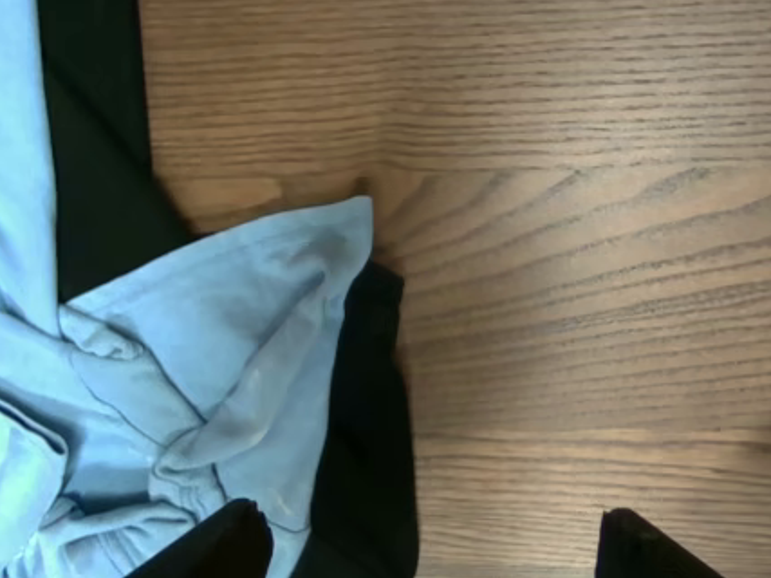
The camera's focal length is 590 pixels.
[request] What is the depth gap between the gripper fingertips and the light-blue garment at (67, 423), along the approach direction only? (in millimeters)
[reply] 158 millimeters
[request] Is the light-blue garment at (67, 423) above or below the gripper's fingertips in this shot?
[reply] above
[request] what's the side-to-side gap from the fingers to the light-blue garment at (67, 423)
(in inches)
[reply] left by 7 inches
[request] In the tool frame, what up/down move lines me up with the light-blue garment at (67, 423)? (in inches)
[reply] down by 4 inches
